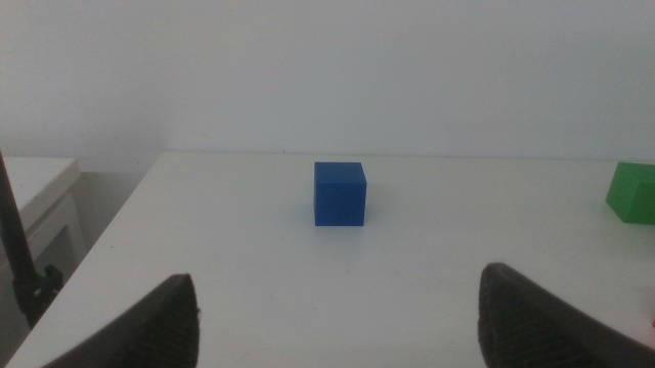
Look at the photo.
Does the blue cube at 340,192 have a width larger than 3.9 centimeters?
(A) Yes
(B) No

A

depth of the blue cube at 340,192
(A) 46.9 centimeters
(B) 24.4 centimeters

A

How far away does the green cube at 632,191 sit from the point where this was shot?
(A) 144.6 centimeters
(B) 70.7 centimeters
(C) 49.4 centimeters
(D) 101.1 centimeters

C

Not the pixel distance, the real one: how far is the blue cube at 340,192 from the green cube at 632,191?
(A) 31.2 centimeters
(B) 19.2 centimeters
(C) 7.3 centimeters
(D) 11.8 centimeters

A

